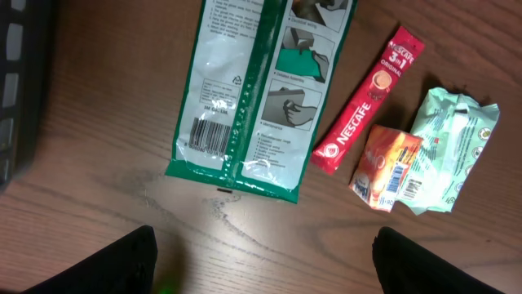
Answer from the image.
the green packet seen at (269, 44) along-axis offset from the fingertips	18.4cm
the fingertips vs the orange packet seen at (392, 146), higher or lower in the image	lower
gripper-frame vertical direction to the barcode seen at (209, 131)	down
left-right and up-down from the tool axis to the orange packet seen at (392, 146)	right: 11.4cm / down: 2.9cm
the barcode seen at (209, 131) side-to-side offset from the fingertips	left: 5.1cm
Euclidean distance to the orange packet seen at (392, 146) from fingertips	18.2cm
